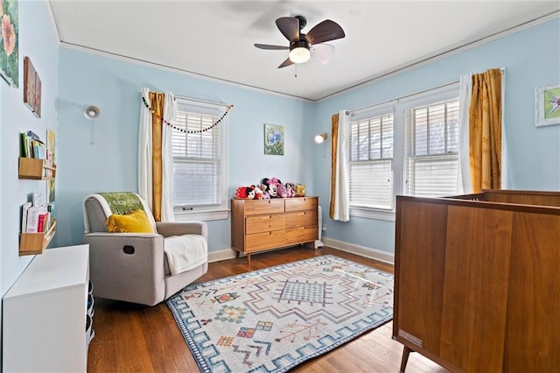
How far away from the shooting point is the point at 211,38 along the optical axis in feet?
8.54

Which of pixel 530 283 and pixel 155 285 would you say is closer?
pixel 530 283

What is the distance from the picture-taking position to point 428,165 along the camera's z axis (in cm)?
318

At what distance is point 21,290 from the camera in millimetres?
1234

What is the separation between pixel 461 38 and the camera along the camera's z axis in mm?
2652

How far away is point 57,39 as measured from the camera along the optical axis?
2594 millimetres

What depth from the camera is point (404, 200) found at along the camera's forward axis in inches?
62.2

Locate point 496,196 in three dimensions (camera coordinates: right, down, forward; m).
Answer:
(1.74, 0.08, 2.15)

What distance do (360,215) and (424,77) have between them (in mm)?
1952

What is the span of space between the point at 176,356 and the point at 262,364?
0.55 meters

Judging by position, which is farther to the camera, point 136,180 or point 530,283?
point 136,180

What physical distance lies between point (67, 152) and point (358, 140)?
359 cm

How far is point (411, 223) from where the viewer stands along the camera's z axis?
1.53m

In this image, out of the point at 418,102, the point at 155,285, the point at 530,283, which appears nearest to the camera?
the point at 530,283

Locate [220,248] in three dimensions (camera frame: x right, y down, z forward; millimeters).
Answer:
(-817, 853, 3699)

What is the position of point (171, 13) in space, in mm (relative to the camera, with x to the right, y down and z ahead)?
(-909, -1442, 2232)

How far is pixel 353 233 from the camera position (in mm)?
4000

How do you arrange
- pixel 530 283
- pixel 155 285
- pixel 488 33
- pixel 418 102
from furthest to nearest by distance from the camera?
pixel 418 102, pixel 488 33, pixel 155 285, pixel 530 283

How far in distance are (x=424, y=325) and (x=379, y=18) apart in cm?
235

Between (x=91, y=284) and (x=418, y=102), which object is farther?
(x=418, y=102)

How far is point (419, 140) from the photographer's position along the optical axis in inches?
128

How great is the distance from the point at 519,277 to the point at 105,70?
150 inches

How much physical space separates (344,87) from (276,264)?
9.08 feet
